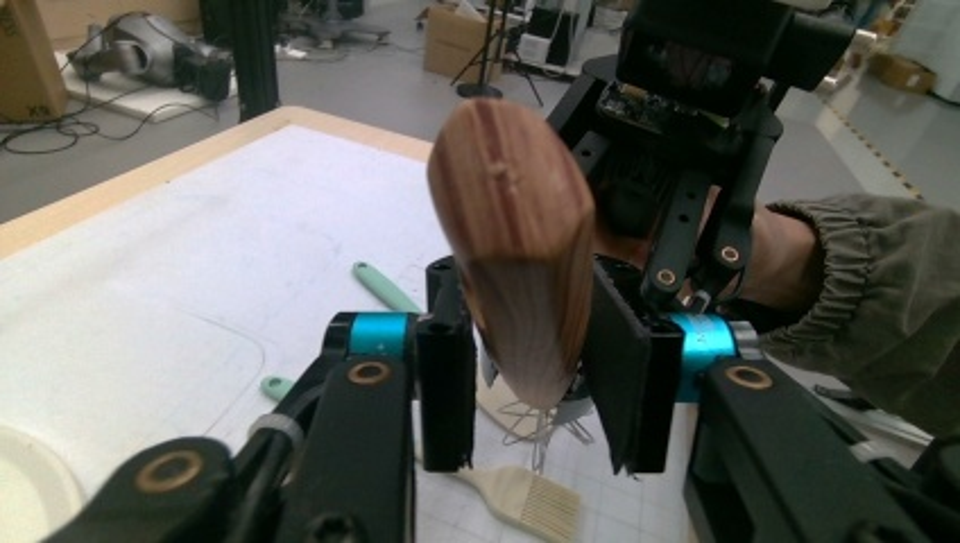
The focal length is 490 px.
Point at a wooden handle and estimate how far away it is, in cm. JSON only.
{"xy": [508, 186], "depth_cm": 6.0}
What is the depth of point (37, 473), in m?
0.236
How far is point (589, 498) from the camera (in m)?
0.282
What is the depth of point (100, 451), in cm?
26.0
